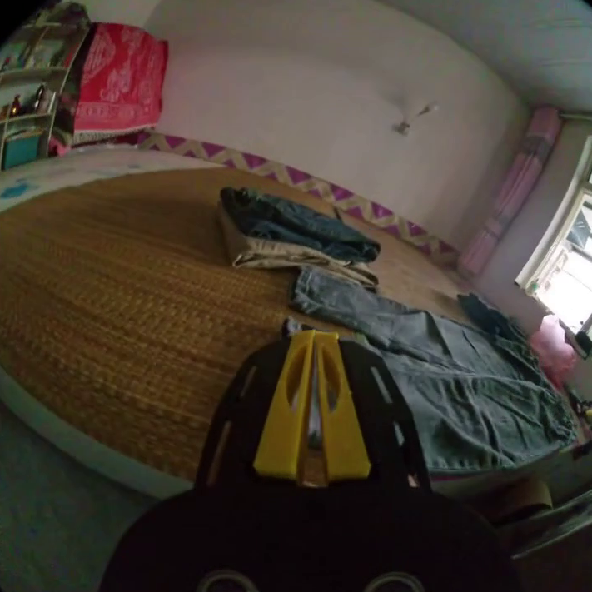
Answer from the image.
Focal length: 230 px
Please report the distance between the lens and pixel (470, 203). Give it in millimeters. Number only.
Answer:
2191
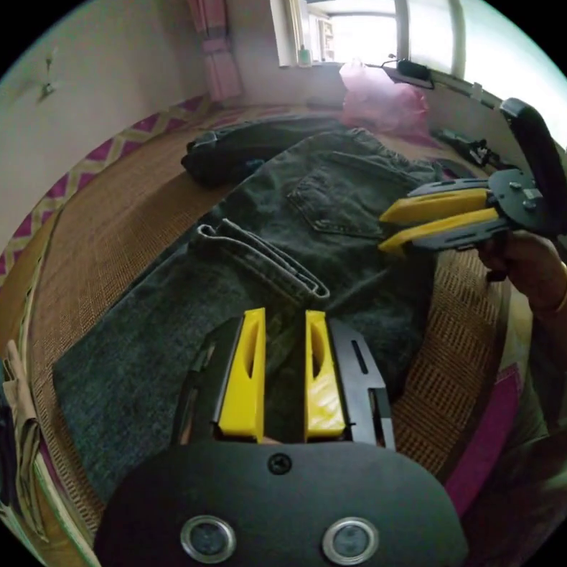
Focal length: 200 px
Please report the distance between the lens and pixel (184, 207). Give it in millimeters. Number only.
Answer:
374
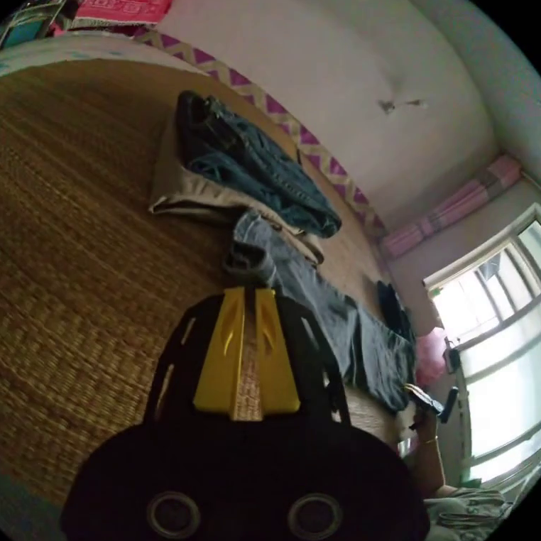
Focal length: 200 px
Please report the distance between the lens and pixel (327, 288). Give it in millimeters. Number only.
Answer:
579
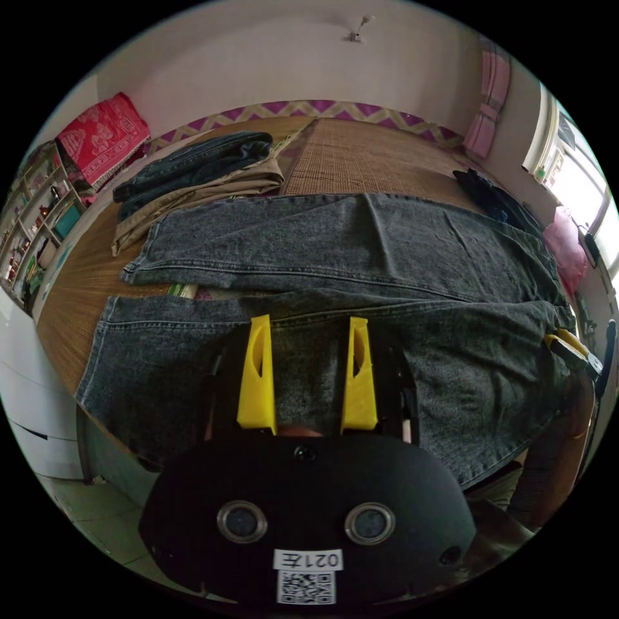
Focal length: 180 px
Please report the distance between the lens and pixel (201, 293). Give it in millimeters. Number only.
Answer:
247
